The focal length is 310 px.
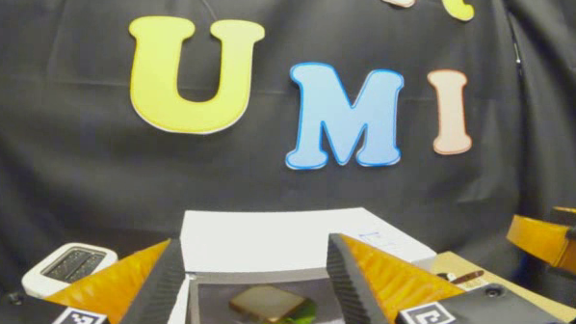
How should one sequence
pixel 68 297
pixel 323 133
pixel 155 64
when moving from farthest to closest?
pixel 323 133 > pixel 155 64 > pixel 68 297

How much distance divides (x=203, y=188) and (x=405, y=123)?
0.635 meters

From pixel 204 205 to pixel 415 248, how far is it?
512mm

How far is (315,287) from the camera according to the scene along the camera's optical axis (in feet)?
2.270

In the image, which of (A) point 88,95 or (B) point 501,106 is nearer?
(A) point 88,95

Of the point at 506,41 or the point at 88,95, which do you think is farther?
the point at 506,41

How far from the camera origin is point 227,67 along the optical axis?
0.751m

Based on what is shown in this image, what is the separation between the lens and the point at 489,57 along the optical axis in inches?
39.44

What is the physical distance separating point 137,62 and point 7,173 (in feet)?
1.686

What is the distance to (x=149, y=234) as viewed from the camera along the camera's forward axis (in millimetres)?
723

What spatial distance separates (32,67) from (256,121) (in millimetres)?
645

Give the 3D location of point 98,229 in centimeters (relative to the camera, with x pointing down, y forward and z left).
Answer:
(22.6, 67.8, 47.6)

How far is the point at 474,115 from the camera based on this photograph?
0.992 meters

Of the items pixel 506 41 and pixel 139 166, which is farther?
pixel 506 41

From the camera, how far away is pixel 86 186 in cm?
65.4

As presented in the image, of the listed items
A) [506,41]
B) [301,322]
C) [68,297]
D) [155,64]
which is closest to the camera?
[68,297]

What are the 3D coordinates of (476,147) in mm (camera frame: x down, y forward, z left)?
(-25, 1006, -709)

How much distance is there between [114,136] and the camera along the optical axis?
671 millimetres

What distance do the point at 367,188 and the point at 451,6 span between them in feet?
2.767

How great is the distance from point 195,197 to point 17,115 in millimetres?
540

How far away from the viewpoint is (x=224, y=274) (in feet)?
1.412

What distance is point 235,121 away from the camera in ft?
2.534

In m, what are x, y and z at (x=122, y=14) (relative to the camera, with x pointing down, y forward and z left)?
(-0.435, 0.650, 0.444)
